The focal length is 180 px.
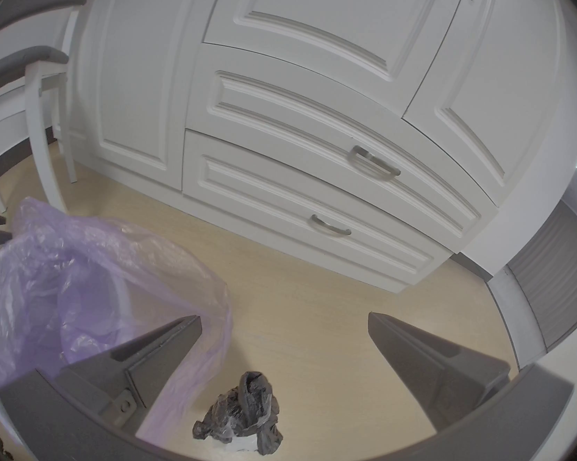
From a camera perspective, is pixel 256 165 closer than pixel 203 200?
Yes

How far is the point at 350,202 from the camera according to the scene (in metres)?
0.391

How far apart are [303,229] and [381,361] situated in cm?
42.1

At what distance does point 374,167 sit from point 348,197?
0.086 metres

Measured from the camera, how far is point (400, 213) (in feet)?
1.250

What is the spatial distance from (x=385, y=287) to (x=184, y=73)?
82.8 centimetres

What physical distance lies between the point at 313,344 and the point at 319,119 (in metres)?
0.473

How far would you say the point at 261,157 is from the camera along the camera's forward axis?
0.357m

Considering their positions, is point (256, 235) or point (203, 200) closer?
point (203, 200)

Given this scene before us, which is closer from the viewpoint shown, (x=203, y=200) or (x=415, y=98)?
(x=415, y=98)

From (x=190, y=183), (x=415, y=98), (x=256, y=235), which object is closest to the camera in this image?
(x=415, y=98)

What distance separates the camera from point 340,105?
10.54 inches

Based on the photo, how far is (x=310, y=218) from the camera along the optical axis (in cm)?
43.8

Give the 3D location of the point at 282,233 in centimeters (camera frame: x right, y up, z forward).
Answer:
(-1.7, -0.9, 49.1)

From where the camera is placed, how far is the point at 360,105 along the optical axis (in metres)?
0.261

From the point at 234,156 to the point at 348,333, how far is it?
1.704ft

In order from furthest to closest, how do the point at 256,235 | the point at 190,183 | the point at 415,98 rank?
the point at 256,235, the point at 190,183, the point at 415,98

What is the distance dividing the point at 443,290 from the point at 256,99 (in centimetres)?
115.8

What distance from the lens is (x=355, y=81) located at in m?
0.242

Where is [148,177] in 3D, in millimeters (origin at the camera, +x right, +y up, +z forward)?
(-415, 157, 435)

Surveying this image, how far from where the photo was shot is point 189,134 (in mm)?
337

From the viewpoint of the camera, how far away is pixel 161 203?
49.0 centimetres

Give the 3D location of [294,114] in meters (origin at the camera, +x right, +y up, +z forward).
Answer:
(0.013, 0.208, 0.289)
